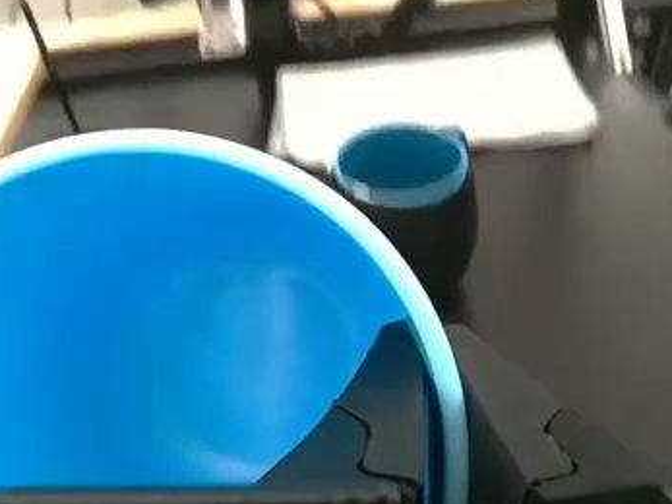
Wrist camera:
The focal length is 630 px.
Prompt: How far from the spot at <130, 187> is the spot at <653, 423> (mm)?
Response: About 366 mm, straight-line.

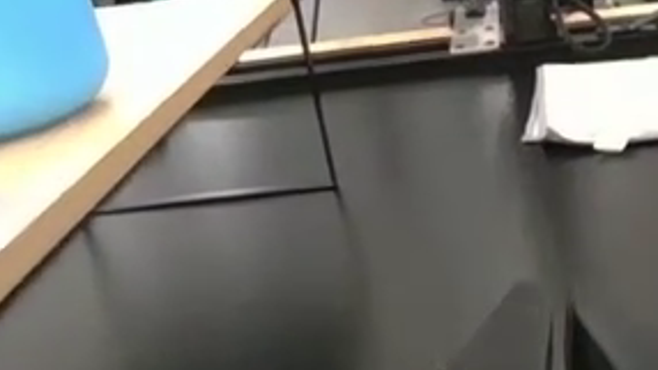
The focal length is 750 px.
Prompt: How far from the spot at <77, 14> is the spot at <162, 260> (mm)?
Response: About 234 mm, straight-line.

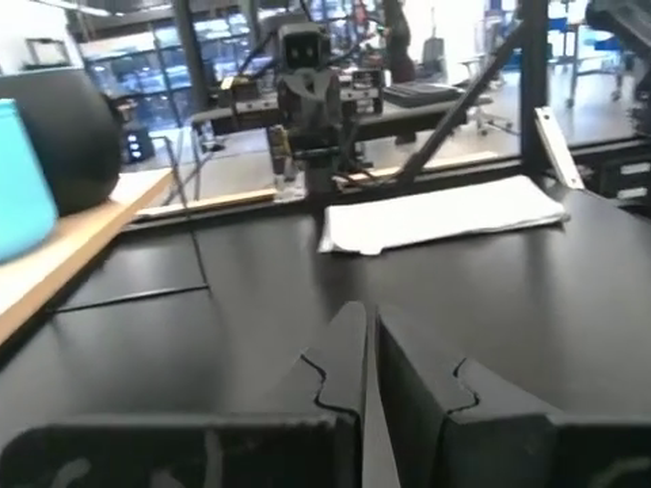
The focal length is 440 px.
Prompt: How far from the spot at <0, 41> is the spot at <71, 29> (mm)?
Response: About 689 mm, straight-line.

